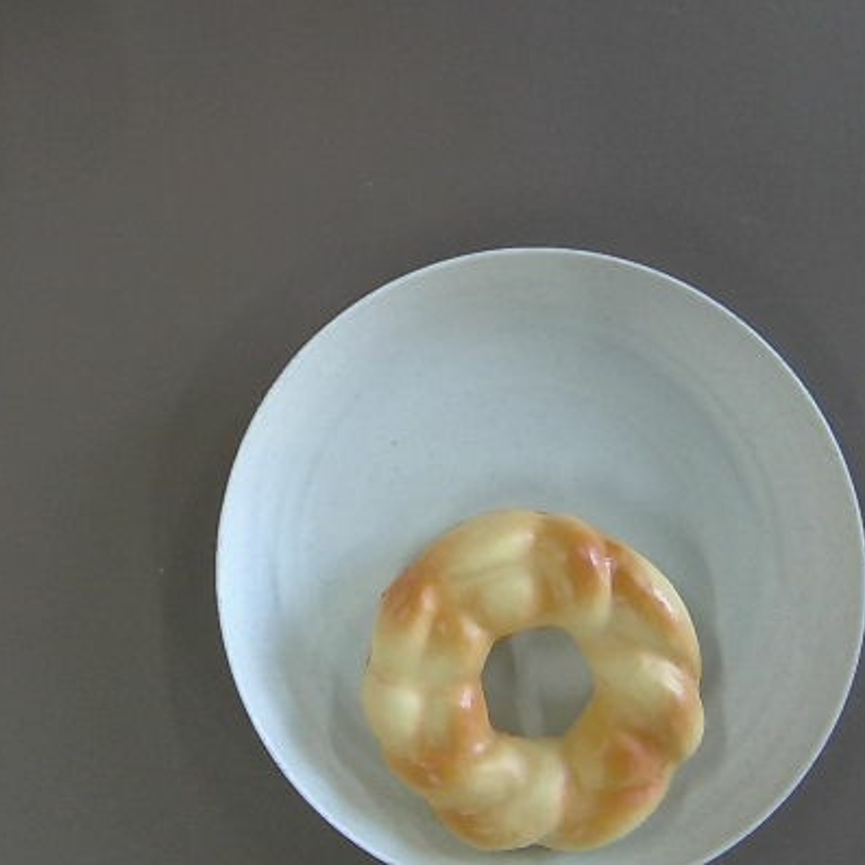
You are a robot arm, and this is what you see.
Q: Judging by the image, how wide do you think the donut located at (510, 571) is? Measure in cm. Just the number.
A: 10.0
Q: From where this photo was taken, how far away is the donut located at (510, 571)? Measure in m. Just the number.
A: 0.312
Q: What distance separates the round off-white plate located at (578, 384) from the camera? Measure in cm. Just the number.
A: 34.1
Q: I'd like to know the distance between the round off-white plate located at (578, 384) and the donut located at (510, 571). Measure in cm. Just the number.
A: 7.0
